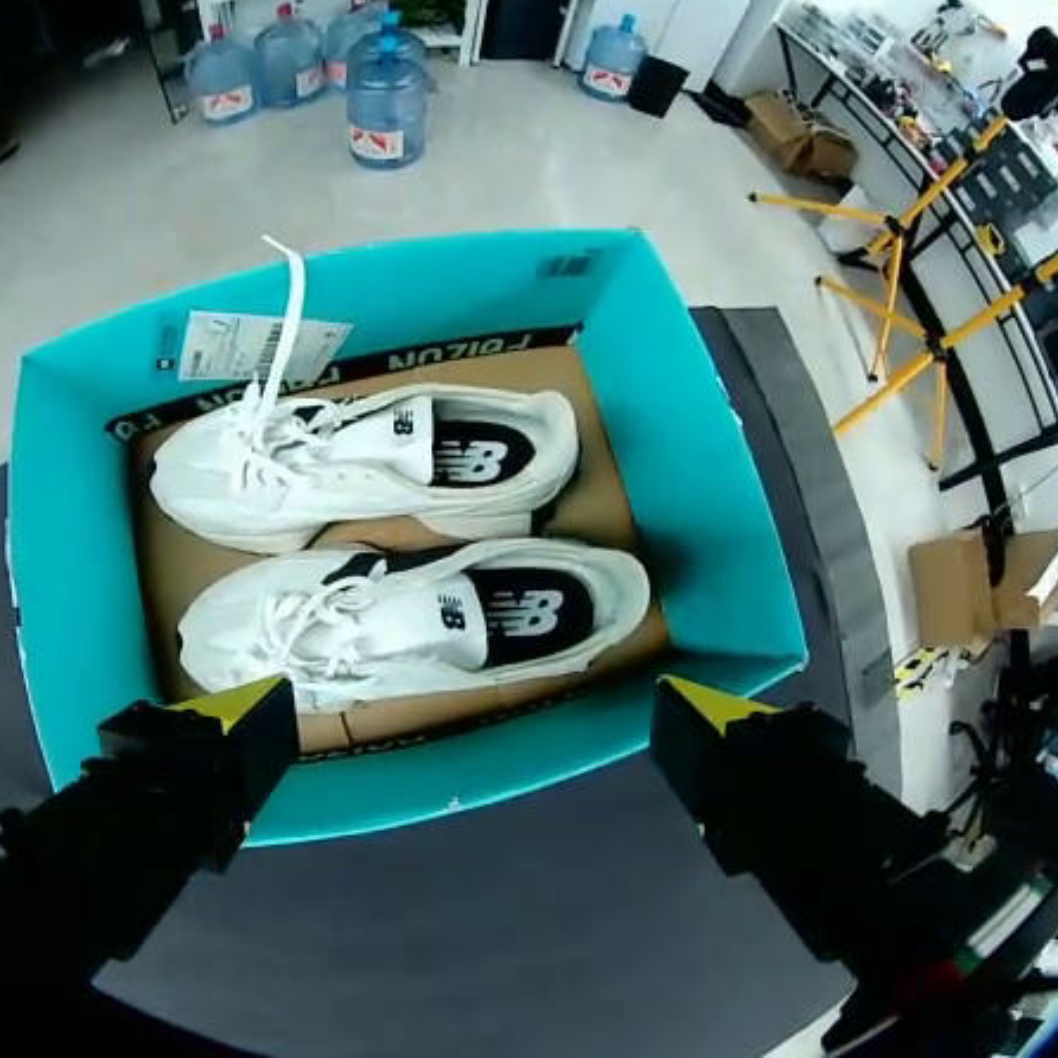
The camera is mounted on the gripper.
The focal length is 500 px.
(1) Could you tell me the width of the shoe @ (364, 625)?
Solution: 3.0 inches.
(2) Which of the dark insole @ (539, 608) or the shoe @ (364, 625) is the shorter distance from the camera?
Solution: The shoe.
(3) Estimate the camera's range to the shoebox @ (575, 311).
Solution: 14.0 inches.
